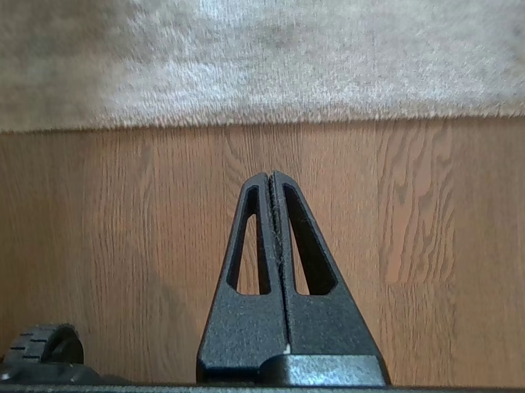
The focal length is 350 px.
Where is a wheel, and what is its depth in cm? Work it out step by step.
Pixel: (48, 344)
Opposite edges: (11, 343), (81, 343)
Apparent size = 81 - 11 = 70 px
True size ≈ 10.0 cm
Depth = focal length * true size / apparent size = 350 * 10.0 / 70 = 50.0 cm
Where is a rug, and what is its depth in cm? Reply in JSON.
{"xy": [63, 64], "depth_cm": 58.9}
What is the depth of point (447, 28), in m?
0.56
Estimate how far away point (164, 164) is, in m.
0.59
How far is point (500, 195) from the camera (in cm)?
57.2
